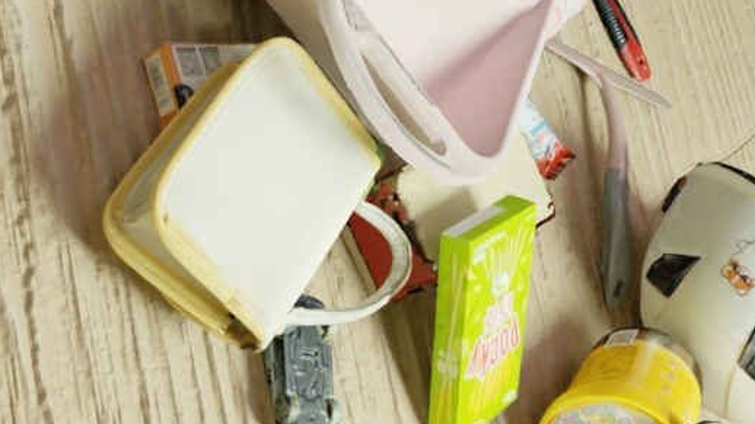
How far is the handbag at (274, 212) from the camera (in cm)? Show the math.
Edges: (198, 87), (372, 314)
Actual size ≈ 17.1 cm
Size in the image = √((372 - 198)² + (314 - 87)²) = 286 px
Focal length ≈ 1340 px
Distance from the camera = focal length · actual size / size in the image = 1340 · 17.1 / 286 = 80.1 cm
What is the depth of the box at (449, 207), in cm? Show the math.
Edges: (359, 255), (538, 164)
Actual size ≈ 14.3 cm
Size in the image = √((538 - 359)² + (255 - 164)²) = 201 px
Distance from the camera = focal length · actual size / size in the image = 1340 · 14.3 / 201 = 95.3 cm
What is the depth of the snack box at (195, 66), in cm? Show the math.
Edges: (160, 123), (258, 44)
Actual size ≈ 8.3 cm
Size in the image = √((258 - 160)² + (123 - 44)²) = 126 px
Distance from the camera = focal length · actual size / size in the image = 1340 · 8.3 / 126 = 88.3 cm
